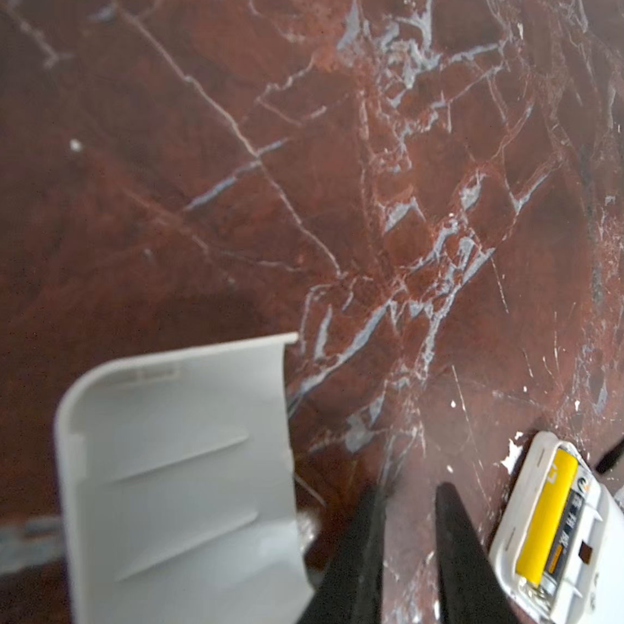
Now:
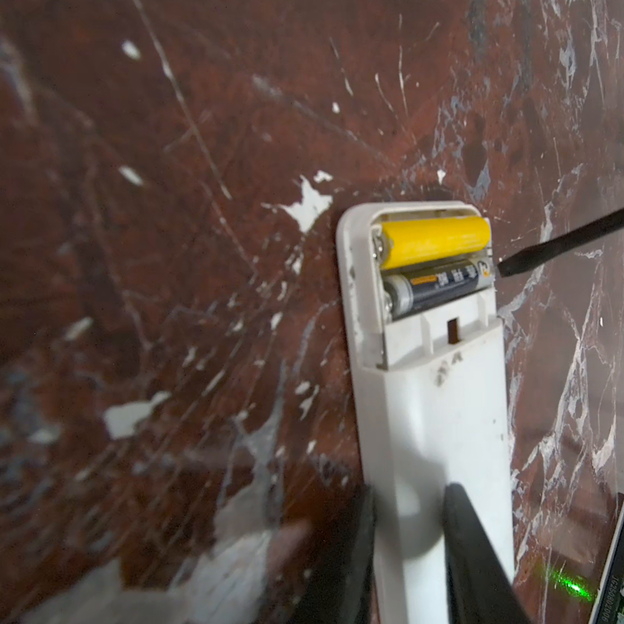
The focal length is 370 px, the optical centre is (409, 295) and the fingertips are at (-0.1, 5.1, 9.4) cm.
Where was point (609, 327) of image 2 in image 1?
out of view
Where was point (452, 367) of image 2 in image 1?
[596, 590]
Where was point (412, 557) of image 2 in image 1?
out of view
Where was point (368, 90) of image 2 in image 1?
[539, 369]
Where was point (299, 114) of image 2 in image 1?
[509, 402]
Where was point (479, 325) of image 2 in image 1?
[597, 521]
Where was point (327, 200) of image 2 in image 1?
[520, 449]
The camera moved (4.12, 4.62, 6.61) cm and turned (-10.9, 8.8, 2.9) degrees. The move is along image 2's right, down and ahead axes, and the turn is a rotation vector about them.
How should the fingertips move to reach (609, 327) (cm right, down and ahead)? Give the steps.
Match in image 1: out of view, so can't triangulate
Depth ≈ 28.0 cm
Right of the camera = (x - centre x) · depth / focal length = (609 - 409) · 28.0 / 370 = 15.1 cm
Down from the camera = (y - centre y) · depth / focal length = (327 - 295) · 28.0 / 370 = 2.4 cm
From the fingertips = (right, down, depth) - fingertips = (15.1, 2.4, 28.0) - (-0.1, 5.1, 9.4) = (15.2, -2.7, 18.6) cm
Would the fingertips close on that exact spot? no
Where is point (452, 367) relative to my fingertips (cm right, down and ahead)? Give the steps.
Match in image 1: (596, 590)
Lens distortion: small, but non-square pixels can throw off triangulation
Depth ≈ 9.6 cm
Right of the camera = (x - centre x) · depth / focal length = (452 - 409) · 9.6 / 370 = 1.1 cm
Down from the camera = (y - centre y) · depth / focal length = (367 - 295) · 9.6 / 370 = 1.9 cm
From the fingertips = (right, down, depth) - fingertips = (1.1, 1.9, 9.6) - (-0.1, 5.1, 9.4) = (1.2, -3.2, 0.2) cm
Would the fingertips close on that exact spot? no
